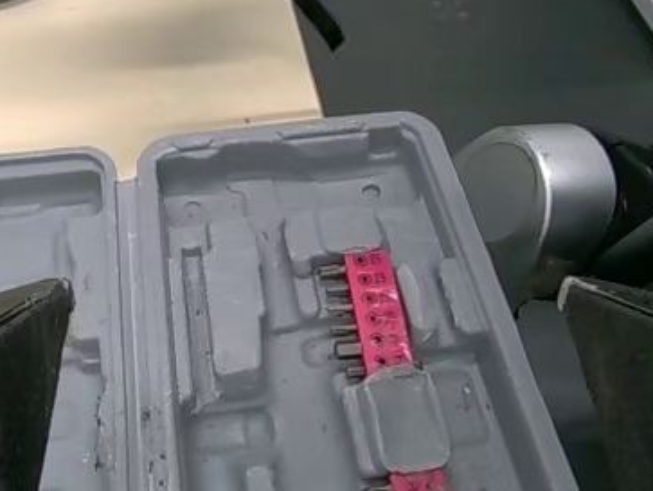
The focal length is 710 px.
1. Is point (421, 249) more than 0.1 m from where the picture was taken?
yes
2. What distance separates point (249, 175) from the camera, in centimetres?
28.0 cm
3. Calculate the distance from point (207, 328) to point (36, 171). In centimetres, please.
9.5 cm
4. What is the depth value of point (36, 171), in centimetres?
26.3 cm
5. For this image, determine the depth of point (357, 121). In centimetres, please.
28.2 cm
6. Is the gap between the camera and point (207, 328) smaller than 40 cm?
yes
